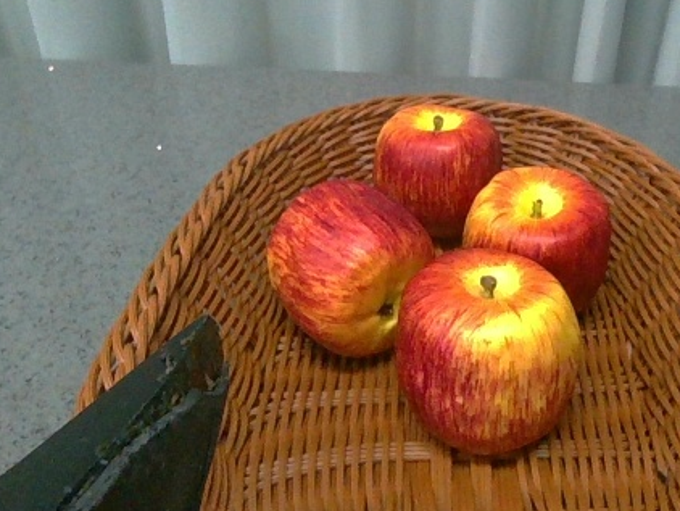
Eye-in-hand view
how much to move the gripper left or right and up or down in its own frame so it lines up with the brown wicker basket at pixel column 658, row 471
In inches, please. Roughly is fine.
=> Right 3 in and down 6 in.
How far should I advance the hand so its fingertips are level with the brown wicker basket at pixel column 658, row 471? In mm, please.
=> Approx. 78 mm.
